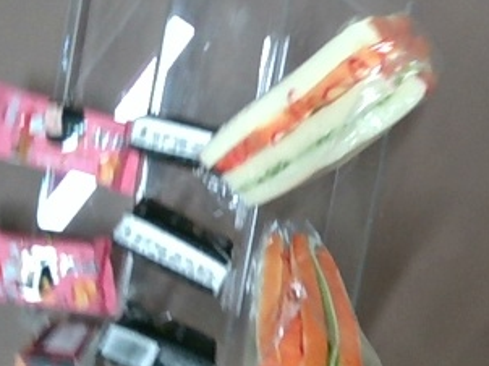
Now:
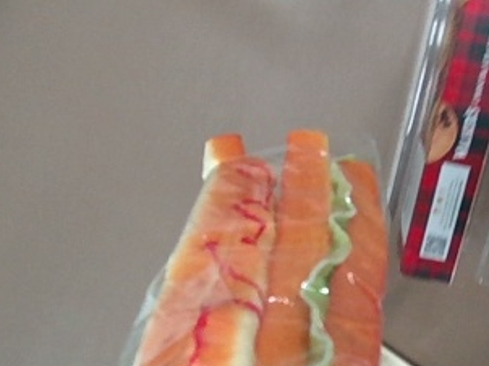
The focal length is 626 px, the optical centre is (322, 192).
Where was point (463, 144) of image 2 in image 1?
out of view
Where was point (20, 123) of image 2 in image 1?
out of view
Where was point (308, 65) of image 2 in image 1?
out of view
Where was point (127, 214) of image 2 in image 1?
out of view
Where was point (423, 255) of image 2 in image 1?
out of view
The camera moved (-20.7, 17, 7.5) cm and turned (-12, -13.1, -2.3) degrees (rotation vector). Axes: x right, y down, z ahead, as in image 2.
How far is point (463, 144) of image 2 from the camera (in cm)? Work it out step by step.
Match in image 1: out of view, so can't triangulate
Estimated depth: about 43.5 cm
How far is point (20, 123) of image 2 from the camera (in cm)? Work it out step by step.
Match in image 1: out of view, so can't triangulate
Estimated depth: about 59.3 cm
